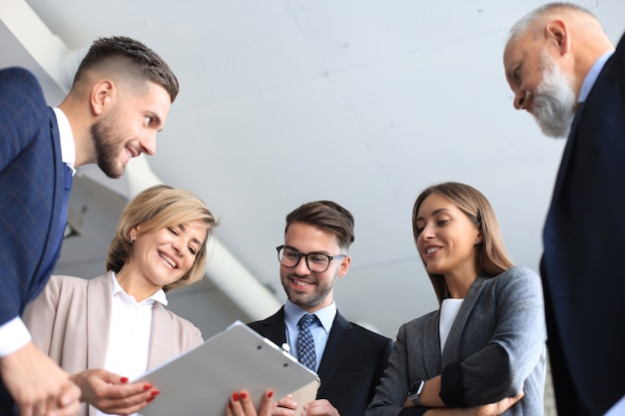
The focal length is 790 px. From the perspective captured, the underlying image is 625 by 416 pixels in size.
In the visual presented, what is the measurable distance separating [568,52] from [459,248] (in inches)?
31.2

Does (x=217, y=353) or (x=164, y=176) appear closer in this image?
(x=217, y=353)

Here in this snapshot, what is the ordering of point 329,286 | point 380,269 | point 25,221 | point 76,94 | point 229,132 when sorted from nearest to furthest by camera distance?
point 25,221 < point 76,94 < point 329,286 < point 229,132 < point 380,269

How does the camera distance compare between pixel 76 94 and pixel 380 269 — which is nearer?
pixel 76 94

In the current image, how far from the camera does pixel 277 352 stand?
87.6 inches

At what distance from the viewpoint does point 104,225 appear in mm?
6586

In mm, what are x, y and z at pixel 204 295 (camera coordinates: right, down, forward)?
(-1013, 821, 7379)

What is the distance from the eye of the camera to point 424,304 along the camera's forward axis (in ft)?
24.9

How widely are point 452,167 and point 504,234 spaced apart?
1.17 meters

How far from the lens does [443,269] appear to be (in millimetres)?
2746

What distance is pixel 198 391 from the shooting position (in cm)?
230

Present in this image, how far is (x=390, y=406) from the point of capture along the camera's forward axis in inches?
101

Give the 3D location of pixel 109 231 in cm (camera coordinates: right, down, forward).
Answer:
(-172, 20, 668)

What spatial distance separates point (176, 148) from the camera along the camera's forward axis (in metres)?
5.64

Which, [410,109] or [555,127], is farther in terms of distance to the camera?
[410,109]

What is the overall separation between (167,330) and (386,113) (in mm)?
2735

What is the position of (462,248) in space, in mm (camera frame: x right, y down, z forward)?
(524, 143, 2752)

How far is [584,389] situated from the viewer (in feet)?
5.71

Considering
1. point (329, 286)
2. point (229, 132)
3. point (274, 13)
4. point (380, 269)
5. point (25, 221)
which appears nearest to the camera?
point (25, 221)

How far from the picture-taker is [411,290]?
24.1ft

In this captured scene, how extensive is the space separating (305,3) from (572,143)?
286 centimetres

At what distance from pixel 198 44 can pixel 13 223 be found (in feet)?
9.89

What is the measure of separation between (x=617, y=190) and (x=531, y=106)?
2.04 ft
